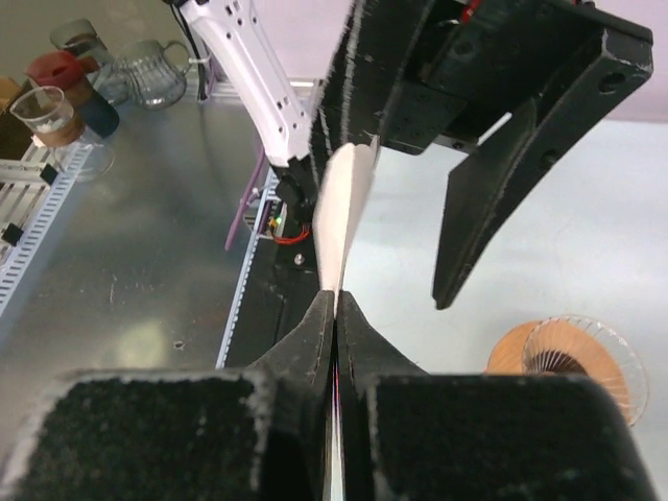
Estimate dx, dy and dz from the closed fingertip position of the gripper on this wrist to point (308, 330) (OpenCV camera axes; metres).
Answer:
(-0.006, 0.003, -0.047)

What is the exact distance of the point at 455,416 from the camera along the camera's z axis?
0.031 metres

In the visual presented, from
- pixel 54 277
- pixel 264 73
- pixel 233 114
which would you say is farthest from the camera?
pixel 233 114

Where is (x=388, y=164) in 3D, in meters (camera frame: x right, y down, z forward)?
(0.084, -0.149, 0.687)

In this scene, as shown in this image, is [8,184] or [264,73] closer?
[264,73]

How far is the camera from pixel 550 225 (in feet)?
2.007

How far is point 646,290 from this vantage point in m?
0.553

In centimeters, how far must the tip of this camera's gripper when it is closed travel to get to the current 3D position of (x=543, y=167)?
9.7

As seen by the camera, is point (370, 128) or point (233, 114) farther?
point (233, 114)

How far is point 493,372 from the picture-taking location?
377mm

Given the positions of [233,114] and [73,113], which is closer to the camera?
[73,113]

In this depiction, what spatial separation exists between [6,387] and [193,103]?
0.550 metres

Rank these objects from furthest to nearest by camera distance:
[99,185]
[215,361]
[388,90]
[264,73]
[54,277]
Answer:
[99,185]
[54,277]
[215,361]
[264,73]
[388,90]

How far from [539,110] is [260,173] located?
58.0 cm

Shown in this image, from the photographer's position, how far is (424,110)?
0.612ft

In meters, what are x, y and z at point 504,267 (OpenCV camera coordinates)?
(0.237, 0.021, 0.581)

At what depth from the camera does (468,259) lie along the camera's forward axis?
0.176 m

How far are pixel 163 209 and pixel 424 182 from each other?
16.79 inches

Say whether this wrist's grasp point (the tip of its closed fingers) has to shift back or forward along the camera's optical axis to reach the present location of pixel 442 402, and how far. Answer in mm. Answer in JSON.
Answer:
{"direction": "back", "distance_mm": 117}

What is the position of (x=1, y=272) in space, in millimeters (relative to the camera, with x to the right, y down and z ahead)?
(-517, 31, 619)

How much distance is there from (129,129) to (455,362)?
2.283 ft

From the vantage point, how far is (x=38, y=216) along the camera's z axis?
67.0 centimetres

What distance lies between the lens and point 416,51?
0.535ft

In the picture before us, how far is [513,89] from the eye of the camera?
16.3cm

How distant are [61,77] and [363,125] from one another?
0.716 m

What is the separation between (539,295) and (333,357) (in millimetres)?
542

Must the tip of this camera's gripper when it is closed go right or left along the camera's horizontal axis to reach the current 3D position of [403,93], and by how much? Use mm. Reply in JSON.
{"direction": "right", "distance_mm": 30}
